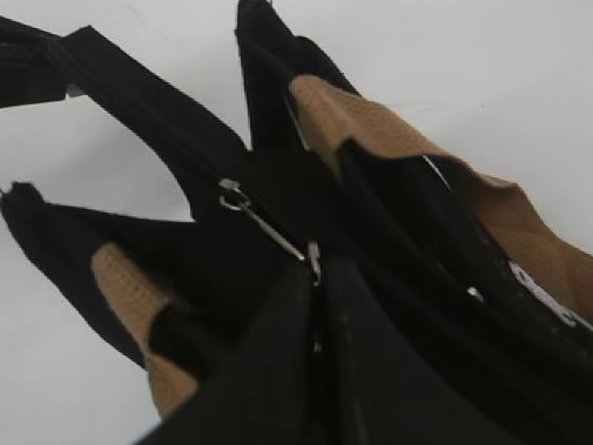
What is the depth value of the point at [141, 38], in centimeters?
42.7 centimeters
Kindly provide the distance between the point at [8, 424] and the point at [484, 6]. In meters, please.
0.376 meters
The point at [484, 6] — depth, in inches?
13.8 inches
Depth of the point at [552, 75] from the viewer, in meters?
0.321 meters
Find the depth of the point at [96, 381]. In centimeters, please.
34.0 centimeters
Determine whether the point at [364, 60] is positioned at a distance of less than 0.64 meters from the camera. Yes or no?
yes
